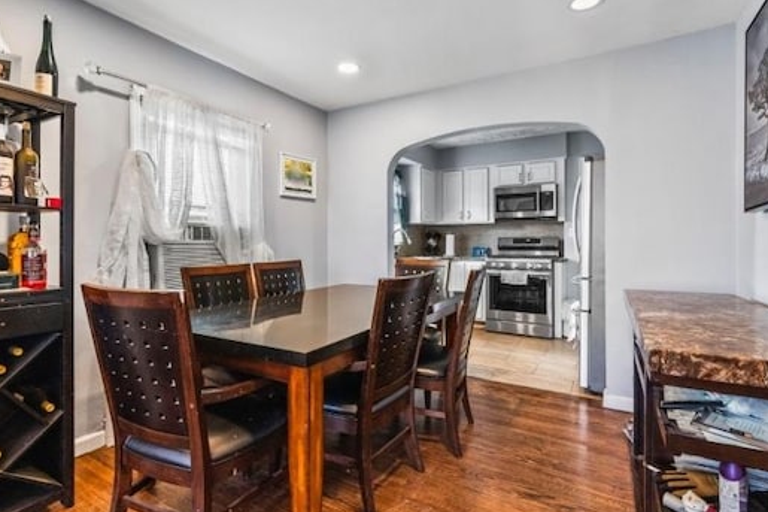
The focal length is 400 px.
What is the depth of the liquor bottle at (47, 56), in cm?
193.9
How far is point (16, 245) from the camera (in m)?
1.79
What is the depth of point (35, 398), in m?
1.74
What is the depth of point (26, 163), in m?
1.73
